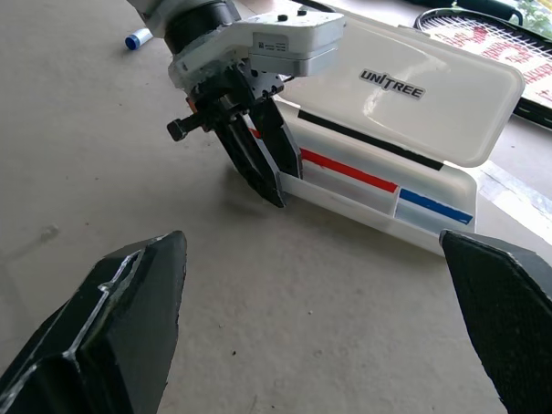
| far object the red marker at (346, 170) vs the blue-tipped marker at (139, 39) | the blue-tipped marker |
| far object pixel (66, 98) vs pixel (382, 388) | pixel (66, 98) |
| far object pixel (28, 51) vs the pencil case at (424, 103) | pixel (28, 51) |
